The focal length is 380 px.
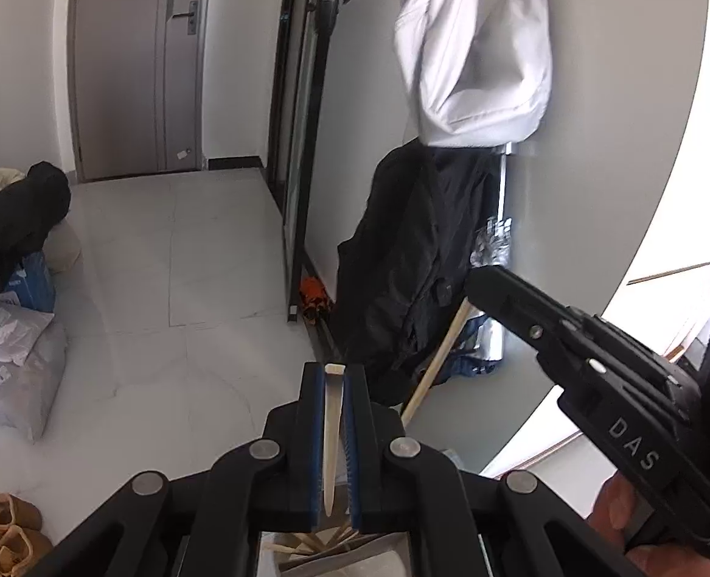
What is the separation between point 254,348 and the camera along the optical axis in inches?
43.49

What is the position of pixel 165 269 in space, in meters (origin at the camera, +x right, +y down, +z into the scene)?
(-0.736, -0.072, 1.328)

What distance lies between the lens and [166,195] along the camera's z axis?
1.835m

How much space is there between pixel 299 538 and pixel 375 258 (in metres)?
0.472

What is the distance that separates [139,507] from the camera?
0.054 meters

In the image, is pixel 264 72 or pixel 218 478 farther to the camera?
pixel 264 72

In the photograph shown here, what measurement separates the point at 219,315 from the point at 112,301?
0.411 metres

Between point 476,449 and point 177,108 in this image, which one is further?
point 177,108

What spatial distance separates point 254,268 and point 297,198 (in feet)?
1.777

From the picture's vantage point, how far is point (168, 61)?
5.501 ft

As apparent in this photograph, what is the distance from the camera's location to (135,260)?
1342 mm

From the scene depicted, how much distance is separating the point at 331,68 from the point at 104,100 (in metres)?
1.667

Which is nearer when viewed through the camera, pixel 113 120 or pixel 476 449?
pixel 476 449

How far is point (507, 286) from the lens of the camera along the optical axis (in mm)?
141

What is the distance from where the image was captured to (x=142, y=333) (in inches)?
41.56

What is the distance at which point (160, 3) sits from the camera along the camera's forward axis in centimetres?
142.8

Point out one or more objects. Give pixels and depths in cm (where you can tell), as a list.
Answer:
- pale wooden chopstick [331, 448]
- black coat [412, 260]: 47.2 cm
- grey door [138, 28]: 147.4 cm
- white bag [473, 47]: 38.9 cm

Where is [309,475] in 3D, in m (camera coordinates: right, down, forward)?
(-0.009, 0.039, 0.071)
